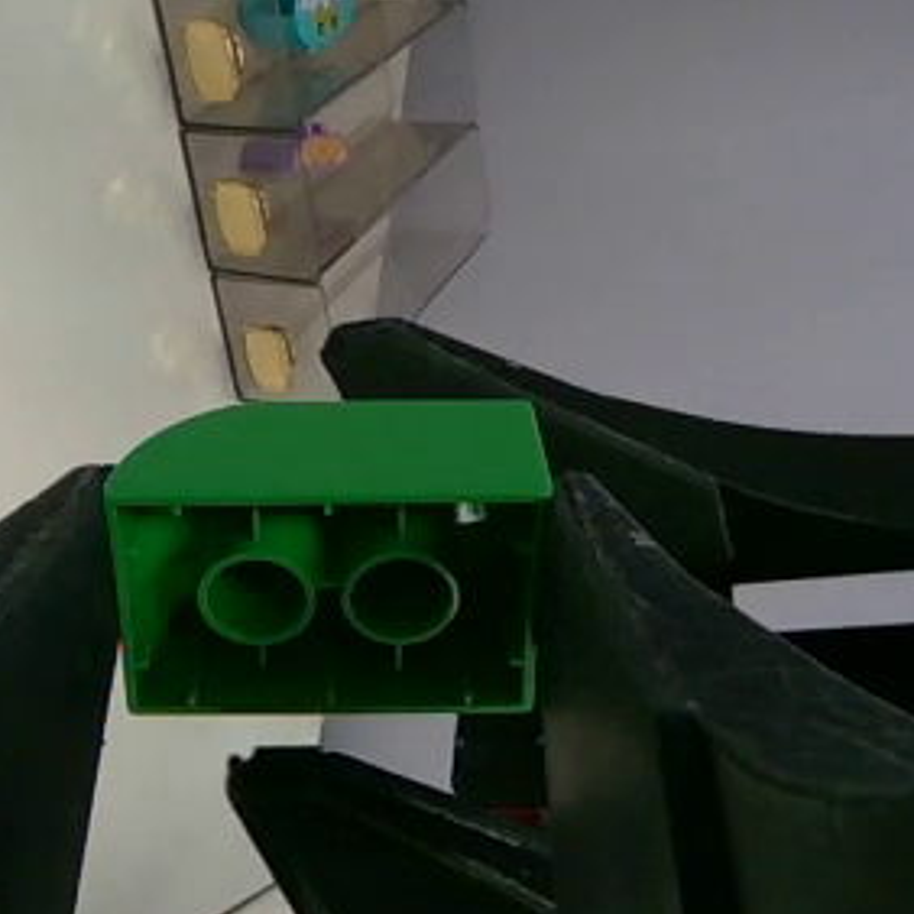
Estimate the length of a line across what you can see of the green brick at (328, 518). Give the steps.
Physical size ≈ 3.4 cm
Opposite edges: (328, 403), (328, 714)
Size in the image = 714 - 403 = 311 px
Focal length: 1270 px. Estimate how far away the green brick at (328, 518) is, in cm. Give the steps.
Depth = focal length * physical size / size in the image = 1270 * 3.4 / 311 = 13.9 cm
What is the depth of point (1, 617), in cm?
9.7
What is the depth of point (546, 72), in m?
0.844
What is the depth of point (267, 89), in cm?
58.3
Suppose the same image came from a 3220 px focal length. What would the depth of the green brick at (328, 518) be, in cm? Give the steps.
Depth = focal length * physical size / size in the image = 3220 * 3.4 / 311 = 35.2 cm
